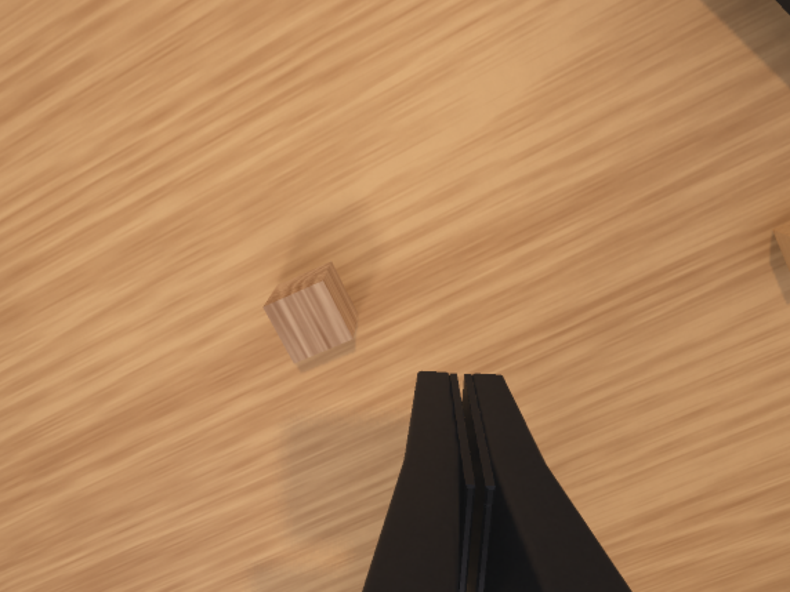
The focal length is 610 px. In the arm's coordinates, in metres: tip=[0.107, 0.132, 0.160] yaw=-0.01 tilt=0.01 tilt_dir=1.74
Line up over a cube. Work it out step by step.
Cube: pixel (312, 312)
Spot straight below the gripper: (429, 234)
Offset right in the image ≈ -0.042 m
Offset up in the image ≈ -0.024 m
Image right, in the arm's axes = (cos(yaw), sin(yaw)) = (cos(-0.01), sin(-0.01)) = (1.000, -0.010)
Image up, in the arm's axes = (-sin(yaw), cos(yaw)) = (0.010, 1.000)
Move = offset right · image right + offset up · image up = -0.042 · (1.000, -0.010) + (-0.024) · (0.010, 1.000) = (-0.042, -0.024) m
Goal = tip + move = (0.107, 0.132) + (-0.042, -0.024) = (0.065, 0.108) m
Length of the move = √((-0.042)² + (-0.024)²) = 0.048 m
Lined up before the move (within 0.02 m)? 0.048 ≥ 0.02, so no
